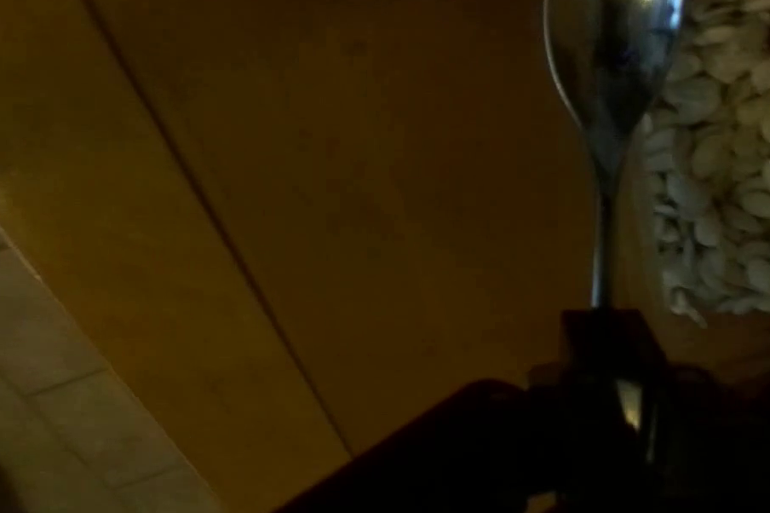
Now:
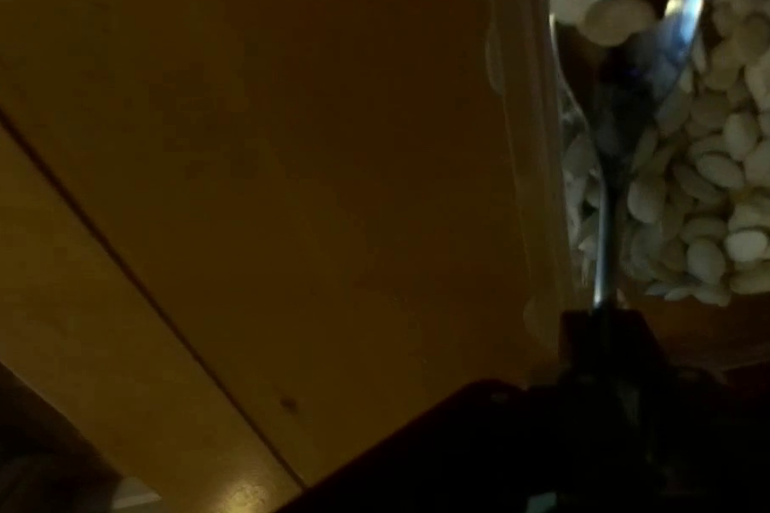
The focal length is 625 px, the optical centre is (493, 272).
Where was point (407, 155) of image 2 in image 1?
[511, 226]
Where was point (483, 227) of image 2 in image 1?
[571, 283]
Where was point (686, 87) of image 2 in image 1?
[726, 143]
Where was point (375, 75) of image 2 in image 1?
[488, 165]
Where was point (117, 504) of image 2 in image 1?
out of view
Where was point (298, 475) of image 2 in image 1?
out of view
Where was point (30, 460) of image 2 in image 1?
out of view
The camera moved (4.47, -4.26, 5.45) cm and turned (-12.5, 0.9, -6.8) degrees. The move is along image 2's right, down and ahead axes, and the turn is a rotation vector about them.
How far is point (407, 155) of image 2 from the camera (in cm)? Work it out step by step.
In image 1: (511, 226)
Lens distortion: small
Corrected for the turn = (511, 226) rotated by (12.5, -0.9, 6.8) degrees = (516, 87)
Parallax in x = 516 - 407 = 109 px
Pixels from centre = 516 - 493 = 23 px
Depth = (focal length * move right - pixels from centre * move ahead) / parallax = (625 * 4.47 - 23 * 5.45) / 109 = (2793.75 - 125.35) / 109 = 2668.4 / 109 = 24.5 cm
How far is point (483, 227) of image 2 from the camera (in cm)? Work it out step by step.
In image 1: (571, 283)
Lens distortion: small
Corrected for the turn = (571, 283) rotated by (12.5, -0.9, 6.8) degrees = (569, 154)
Parallax in x = 569 - 483 = 86 px
Pixels from centre = 569 - 493 = 76 px
Depth = (focal length * move right - pixels from centre * move ahead) / parallax = (625 * 4.47 - 76 * 5.45) / 86 = (2793.75 - 414.2) / 86 = 2379.55 / 86 = 27.7 cm
